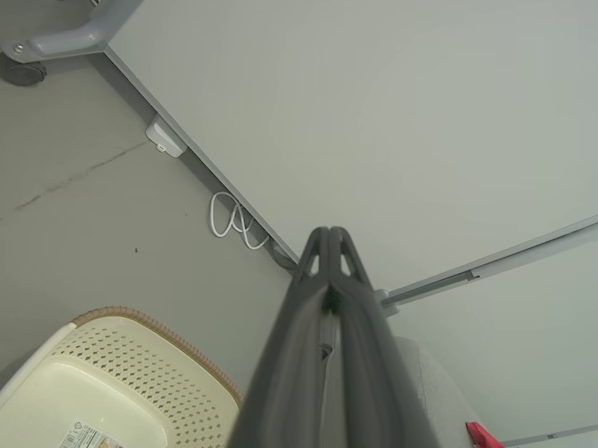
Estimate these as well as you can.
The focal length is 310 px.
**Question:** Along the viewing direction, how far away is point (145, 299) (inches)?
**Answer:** Maybe 23.2 in.

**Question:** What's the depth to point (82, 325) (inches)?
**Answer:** The depth is 13.9 in.

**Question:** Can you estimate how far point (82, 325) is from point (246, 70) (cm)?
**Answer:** That's roughly 53.5 cm.

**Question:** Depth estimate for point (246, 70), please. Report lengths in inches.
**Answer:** It's roughly 25.3 in from the lens.

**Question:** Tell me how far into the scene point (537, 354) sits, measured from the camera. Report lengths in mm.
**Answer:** 959 mm or so.

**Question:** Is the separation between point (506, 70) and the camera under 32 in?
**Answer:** Yes

